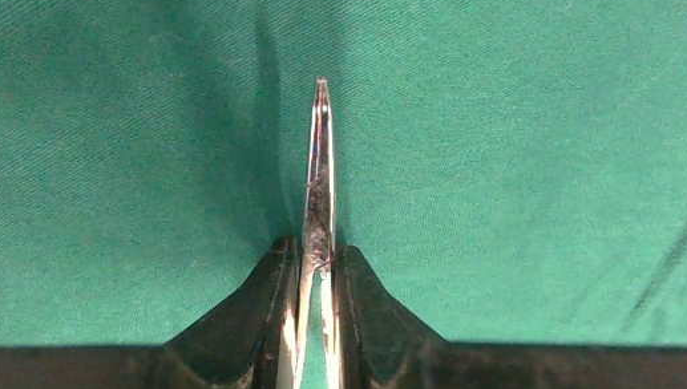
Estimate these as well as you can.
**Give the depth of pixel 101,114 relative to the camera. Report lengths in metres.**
Depth: 0.107m.

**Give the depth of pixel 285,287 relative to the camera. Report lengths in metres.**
Depth: 0.115m.

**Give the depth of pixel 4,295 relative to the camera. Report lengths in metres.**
Depth: 0.133m.

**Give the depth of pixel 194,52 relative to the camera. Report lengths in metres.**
Depth: 0.103m.

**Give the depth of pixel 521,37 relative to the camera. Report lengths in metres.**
Depth: 0.119m.

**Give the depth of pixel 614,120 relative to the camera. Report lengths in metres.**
Depth: 0.144m.

